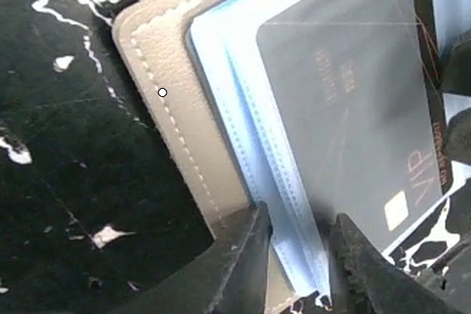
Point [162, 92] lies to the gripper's left.
